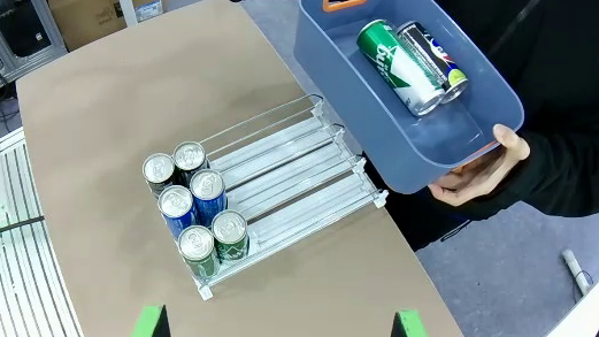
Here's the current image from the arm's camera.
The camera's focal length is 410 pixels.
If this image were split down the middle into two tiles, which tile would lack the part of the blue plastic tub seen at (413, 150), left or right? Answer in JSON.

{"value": "left"}

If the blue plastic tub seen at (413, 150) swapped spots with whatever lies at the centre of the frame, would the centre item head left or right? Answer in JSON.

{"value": "right"}

